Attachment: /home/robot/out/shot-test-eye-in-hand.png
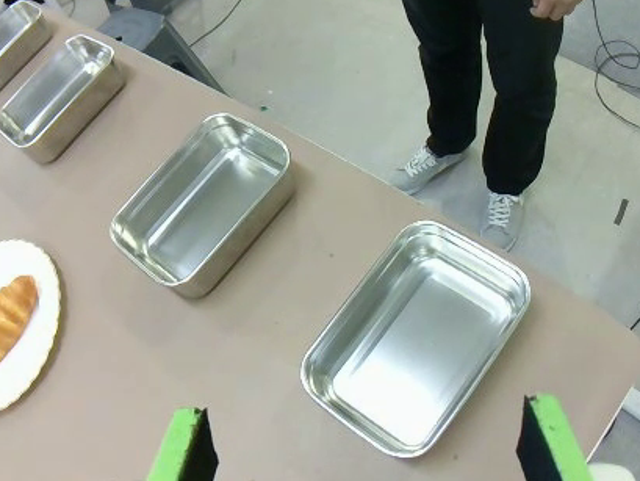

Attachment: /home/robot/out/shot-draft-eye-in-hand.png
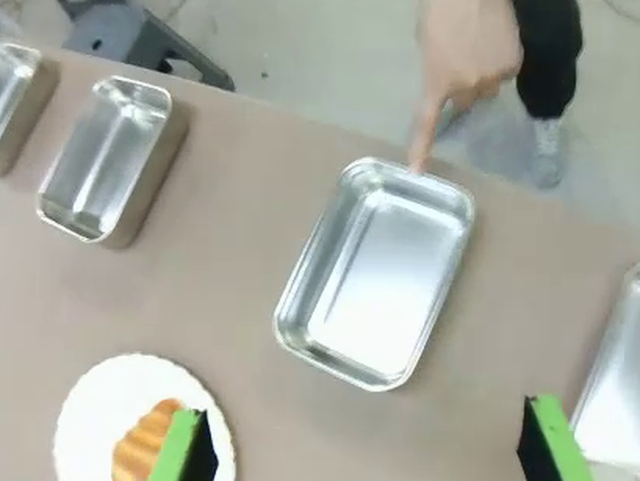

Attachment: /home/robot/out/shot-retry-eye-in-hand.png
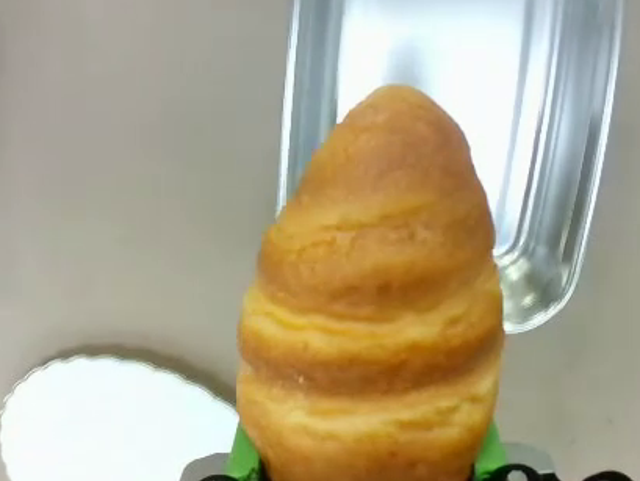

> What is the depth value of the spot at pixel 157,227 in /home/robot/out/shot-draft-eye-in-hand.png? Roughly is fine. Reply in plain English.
Looks like 609 millimetres.
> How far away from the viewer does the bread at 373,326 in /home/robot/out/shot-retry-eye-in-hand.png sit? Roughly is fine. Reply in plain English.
Around 108 millimetres.
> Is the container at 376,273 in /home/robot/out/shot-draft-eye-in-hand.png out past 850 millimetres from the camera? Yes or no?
No
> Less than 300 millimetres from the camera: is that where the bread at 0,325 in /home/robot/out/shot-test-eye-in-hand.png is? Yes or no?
No
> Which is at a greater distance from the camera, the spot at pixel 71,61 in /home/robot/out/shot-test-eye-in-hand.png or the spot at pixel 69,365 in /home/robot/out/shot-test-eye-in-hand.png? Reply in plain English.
the spot at pixel 71,61 in /home/robot/out/shot-test-eye-in-hand.png
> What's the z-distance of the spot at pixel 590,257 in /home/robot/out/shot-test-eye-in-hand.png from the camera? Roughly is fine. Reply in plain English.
Somewhere near 1405 millimetres.
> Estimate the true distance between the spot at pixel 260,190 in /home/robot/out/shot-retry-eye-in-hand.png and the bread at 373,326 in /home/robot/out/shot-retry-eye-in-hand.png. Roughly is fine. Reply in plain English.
Straight line: 184 millimetres.
